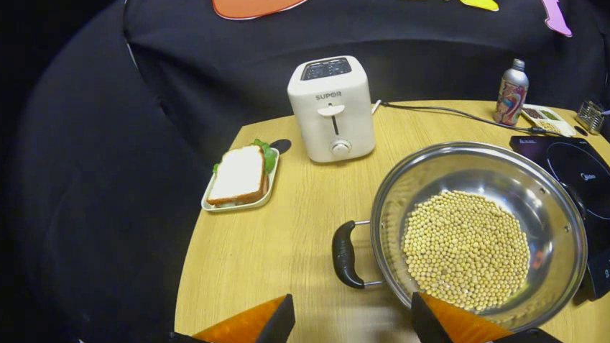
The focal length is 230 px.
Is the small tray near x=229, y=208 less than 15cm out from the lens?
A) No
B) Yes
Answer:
A
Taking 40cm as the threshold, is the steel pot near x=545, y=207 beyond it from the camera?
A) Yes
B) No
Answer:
B
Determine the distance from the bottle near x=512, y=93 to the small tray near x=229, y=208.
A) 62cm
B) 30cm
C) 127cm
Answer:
A
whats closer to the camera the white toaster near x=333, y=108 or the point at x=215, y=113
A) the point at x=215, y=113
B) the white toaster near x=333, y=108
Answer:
B
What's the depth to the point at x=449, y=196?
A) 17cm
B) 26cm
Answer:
B
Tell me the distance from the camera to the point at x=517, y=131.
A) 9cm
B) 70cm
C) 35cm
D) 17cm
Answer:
C
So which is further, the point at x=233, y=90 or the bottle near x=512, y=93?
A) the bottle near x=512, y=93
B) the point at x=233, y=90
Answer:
B
